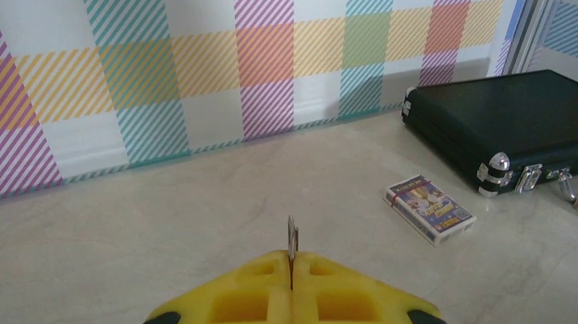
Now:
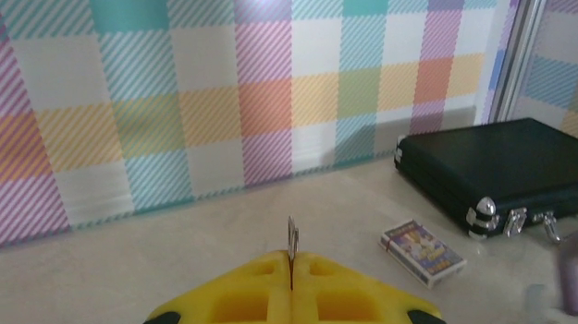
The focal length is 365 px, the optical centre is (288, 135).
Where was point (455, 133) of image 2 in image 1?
[468, 85]
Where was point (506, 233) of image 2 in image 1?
[518, 189]
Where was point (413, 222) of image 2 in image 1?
[421, 178]
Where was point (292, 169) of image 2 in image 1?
[294, 122]
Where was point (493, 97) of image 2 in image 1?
[509, 48]
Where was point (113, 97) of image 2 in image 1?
[98, 42]
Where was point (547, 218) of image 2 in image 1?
[562, 174]
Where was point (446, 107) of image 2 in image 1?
[458, 58]
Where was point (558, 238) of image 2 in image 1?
[572, 196]
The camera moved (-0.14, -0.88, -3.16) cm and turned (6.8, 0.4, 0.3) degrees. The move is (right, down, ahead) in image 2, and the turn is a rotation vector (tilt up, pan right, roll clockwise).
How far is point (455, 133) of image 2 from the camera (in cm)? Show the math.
In image 1: (468, 85)
Lens distortion: small
Without the rotation = (468, 85) rotated by (-6.8, -0.4, -0.3) degrees = (463, 128)
Disparity in x = 463 - 455 = 8 px, too small to triangulate
Depth ≈ 62.0 cm
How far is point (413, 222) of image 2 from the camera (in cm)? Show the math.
In image 1: (421, 178)
Lens distortion: small
Without the rotation = (421, 178) rotated by (-6.8, -0.4, -0.3) degrees = (421, 222)
Disparity in x = 421 - 413 = 8 px, too small to triangulate
Depth ≈ 48.3 cm
